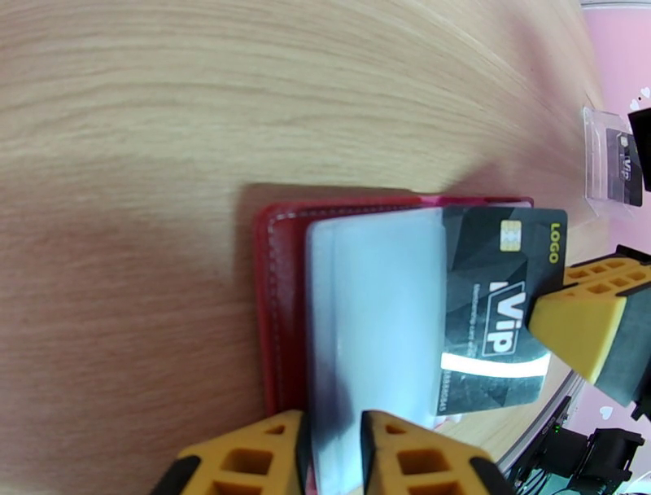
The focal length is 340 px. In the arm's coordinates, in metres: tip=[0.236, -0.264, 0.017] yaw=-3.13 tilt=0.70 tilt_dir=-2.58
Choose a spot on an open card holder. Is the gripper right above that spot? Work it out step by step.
Open card holder: at (281, 309)
Spot straight below the gripper: (333, 420)
Offset right in the image ≈ -0.015 m
Offset up in the image ≈ 0.035 m
Image right, in the arm's axes = (cos(yaw), sin(yaw)) = (cos(-3.13), sin(-3.13)) = (-1.000, -0.012)
Image up, in the arm's axes = (-sin(yaw), cos(yaw)) = (0.012, -1.000)
Move = offset right · image right + offset up · image up = -0.015 · (-1.000, -0.012) + 0.035 · (0.012, -1.000) = (0.015, -0.035) m
Target = tip + move = (0.236, -0.264) + (0.015, -0.035) = (0.251, -0.299) m
Distance to move = √(0.015² + (-0.035)²) = 0.038 m
Lined up (within 0.02 m)? 0.038 ≥ 0.02, so no
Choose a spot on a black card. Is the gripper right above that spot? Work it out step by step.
Black card: at (488, 309)
Spot straight below the gripper: (333, 420)
Offset right in the image ≈ 0.060 m
Offset up in the image ≈ 0.025 m
Image right, in the arm's axes = (cos(yaw), sin(yaw)) = (cos(-3.13), sin(-3.13)) = (-1.000, -0.012)
Image up, in the arm's axes = (-sin(yaw), cos(yaw)) = (0.012, -1.000)
Move = offset right · image right + offset up · image up = 0.060 · (-1.000, -0.012) + 0.025 · (0.012, -1.000) = (-0.060, -0.026) m
Target = tip + move = (0.236, -0.264) + (-0.060, -0.026) = (0.176, -0.290) m
Distance to move = √((-0.060)² + (-0.026)²) = 0.065 m
Lined up (within 0.02 m)? 0.065 ≥ 0.02, so no
